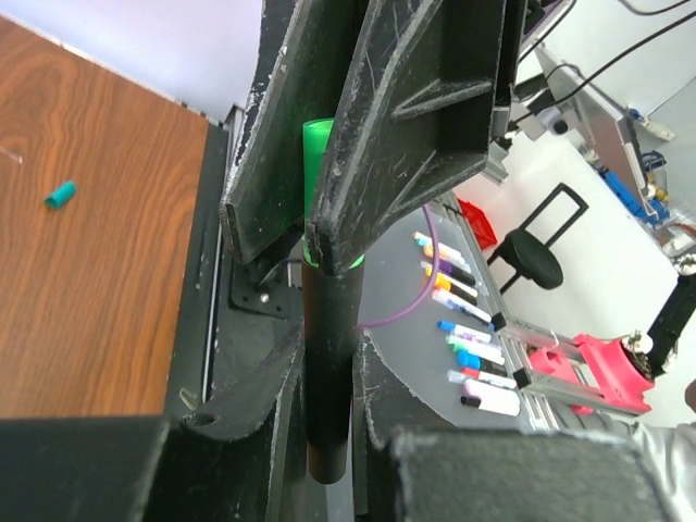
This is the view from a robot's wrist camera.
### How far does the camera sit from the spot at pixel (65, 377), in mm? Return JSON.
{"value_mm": 311}

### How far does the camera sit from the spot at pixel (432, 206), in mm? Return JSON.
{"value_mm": 938}

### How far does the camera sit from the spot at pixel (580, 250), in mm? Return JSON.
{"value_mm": 2241}

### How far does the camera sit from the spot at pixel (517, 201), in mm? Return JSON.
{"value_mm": 2699}

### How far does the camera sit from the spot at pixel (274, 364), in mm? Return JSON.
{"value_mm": 103}

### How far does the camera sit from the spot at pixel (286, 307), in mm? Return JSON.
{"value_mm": 483}

